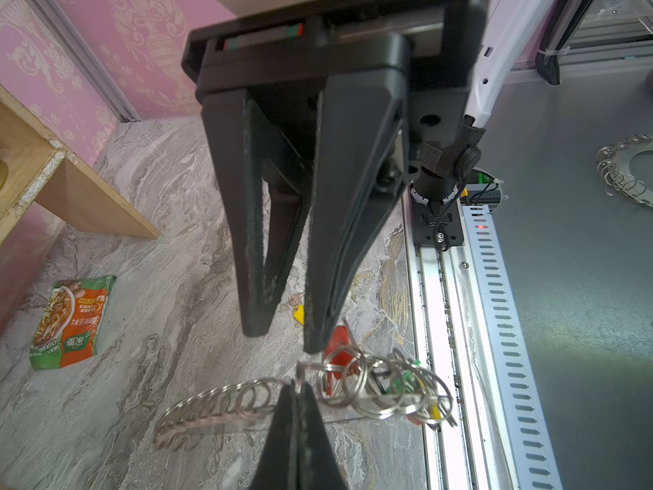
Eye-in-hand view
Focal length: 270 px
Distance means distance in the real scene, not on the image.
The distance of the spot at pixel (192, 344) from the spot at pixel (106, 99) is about 681 millimeters.
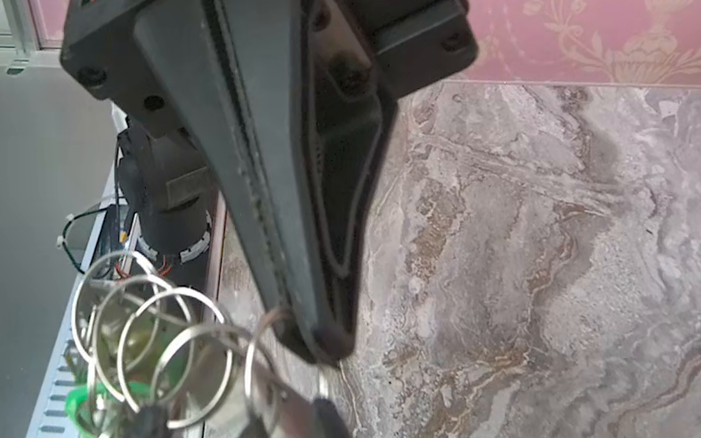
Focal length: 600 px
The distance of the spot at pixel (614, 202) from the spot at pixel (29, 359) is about 560 millimeters.
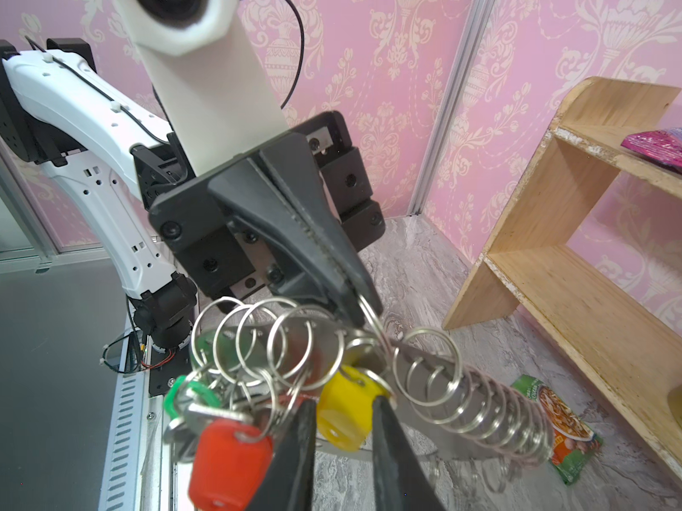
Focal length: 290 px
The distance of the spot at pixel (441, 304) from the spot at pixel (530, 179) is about 361 millimeters.
